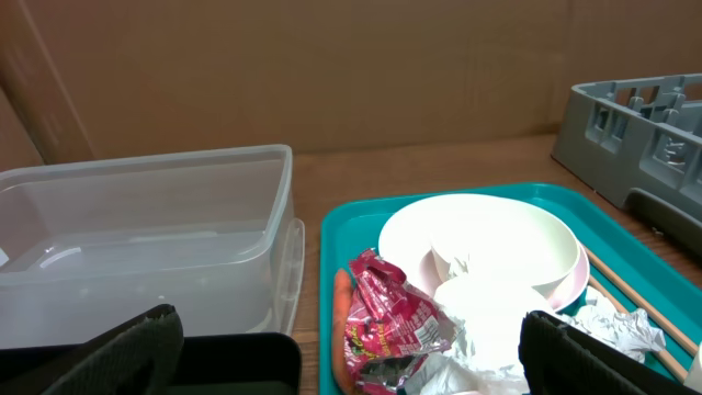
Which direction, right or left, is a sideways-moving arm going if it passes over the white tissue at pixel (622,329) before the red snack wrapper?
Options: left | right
left
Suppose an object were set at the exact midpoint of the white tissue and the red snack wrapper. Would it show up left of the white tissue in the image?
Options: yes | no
yes
